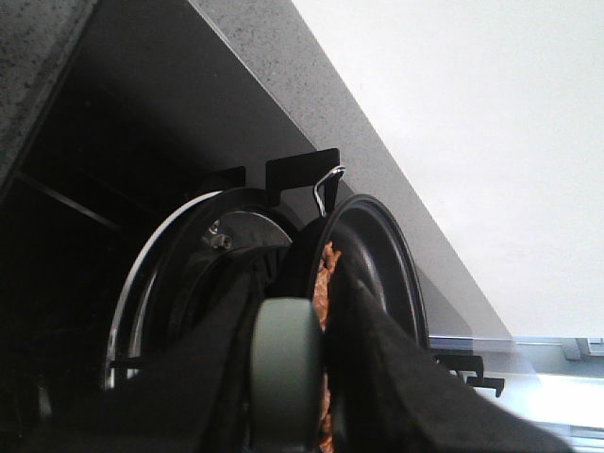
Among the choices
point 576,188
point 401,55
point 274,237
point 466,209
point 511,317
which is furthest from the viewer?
point 511,317

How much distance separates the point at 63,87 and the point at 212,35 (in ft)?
0.38

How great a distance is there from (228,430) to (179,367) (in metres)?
0.01

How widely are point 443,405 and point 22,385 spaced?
0.16 meters

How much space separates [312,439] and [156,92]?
0.20m

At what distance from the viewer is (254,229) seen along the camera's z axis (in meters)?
0.28

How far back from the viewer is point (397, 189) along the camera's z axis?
561 millimetres

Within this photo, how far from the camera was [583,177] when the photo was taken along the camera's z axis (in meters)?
0.53

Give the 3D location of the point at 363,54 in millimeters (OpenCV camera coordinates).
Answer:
(55, -136, 418)

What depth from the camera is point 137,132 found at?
0.23 m

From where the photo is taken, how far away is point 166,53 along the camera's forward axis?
0.25 metres

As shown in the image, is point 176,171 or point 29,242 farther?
point 176,171

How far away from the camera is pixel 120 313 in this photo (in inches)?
7.85

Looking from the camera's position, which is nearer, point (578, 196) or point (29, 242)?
point (29, 242)

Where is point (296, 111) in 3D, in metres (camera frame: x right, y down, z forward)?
(-0.005, -0.076, 0.375)

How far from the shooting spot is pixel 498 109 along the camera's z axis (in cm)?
45.2

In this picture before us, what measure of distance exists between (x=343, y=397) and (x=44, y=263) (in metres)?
0.14

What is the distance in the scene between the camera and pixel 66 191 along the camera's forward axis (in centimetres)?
19.0

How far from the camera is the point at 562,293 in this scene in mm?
874

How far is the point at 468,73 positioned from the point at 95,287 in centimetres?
35.7

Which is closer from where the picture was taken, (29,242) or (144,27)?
(29,242)

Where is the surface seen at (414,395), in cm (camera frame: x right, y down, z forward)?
(1.6, 2.7, 6.7)

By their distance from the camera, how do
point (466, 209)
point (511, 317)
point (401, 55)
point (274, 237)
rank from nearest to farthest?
point (274, 237)
point (401, 55)
point (466, 209)
point (511, 317)
